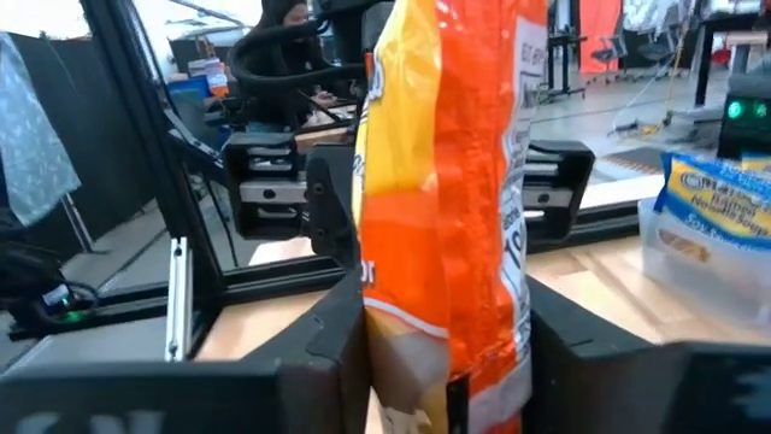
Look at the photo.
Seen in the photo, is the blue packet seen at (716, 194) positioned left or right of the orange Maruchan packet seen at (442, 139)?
Right
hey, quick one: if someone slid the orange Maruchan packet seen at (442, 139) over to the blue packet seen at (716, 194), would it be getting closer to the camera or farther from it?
Farther
